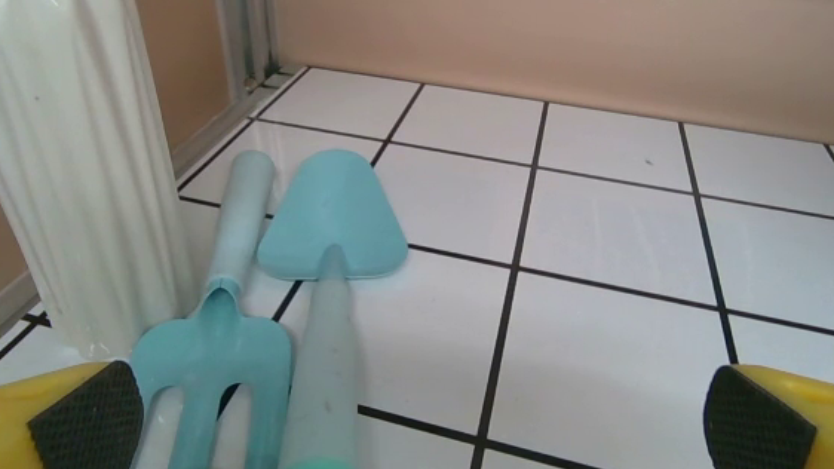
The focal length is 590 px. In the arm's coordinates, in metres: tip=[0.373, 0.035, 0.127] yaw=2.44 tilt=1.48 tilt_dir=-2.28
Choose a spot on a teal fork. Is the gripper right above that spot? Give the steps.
Teal fork: pixel (217, 361)
Going straight down, the gripper lands: below the image
Offset right in the image: about -0.075 m
Offset up in the image: about 0.096 m
Image right, in the arm's axes = (cos(yaw), sin(yaw)) = (cos(2.44), sin(2.44)) = (-0.764, 0.645)
Image up, in the arm's axes = (-sin(yaw), cos(yaw)) = (-0.645, -0.764)
Move = offset right * image right + offset up * image up = -0.075 * (-0.764, 0.645) + 0.096 * (-0.645, -0.764) = (-0.005, -0.122) m
New position = tip + move = (0.373, 0.035) + (-0.005, -0.122) = (0.368, -0.087) m
Length of the move = sqrt((-0.005)^2 + (-0.122)^2) = 0.122 m
Lined up (within 0.02 m)? 0.122 >= 0.02, so no
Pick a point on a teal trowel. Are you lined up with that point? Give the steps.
Teal trowel: pixel (330, 251)
Going straight down, the gripper lands: below the image
Offset right in the image: about -0.039 m
Offset up in the image: about 0.164 m
Image right, in the arm's axes = (cos(yaw), sin(yaw)) = (cos(2.44), sin(2.44)) = (-0.764, 0.645)
Image up, in the arm's axes = (-sin(yaw), cos(yaw)) = (-0.645, -0.764)
Move = offset right * image right + offset up * image up = -0.039 * (-0.764, 0.645) + 0.164 * (-0.645, -0.764) = (-0.076, -0.150) m
New position = tip + move = (0.373, 0.035) + (-0.076, -0.150) = (0.297, -0.115) m
Length of the move = sqrt((-0.076)^2 + (-0.150)^2) = 0.168 m
Lined up (within 0.02 m)? 0.168 >= 0.02, so no
